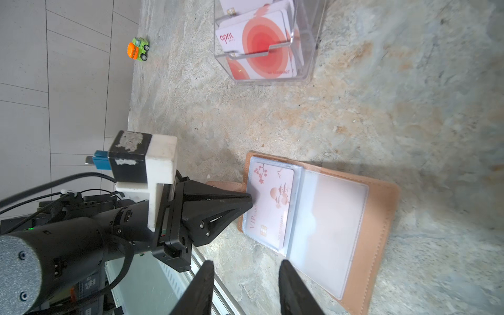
Q: To get the card holder at column 352, row 230 out of the picture by the shortest sideways route, do I slide it right or left?
A: right
Q: Is the claim 'the card holder at column 352, row 230 is not on the left side of the photo' correct?
A: yes
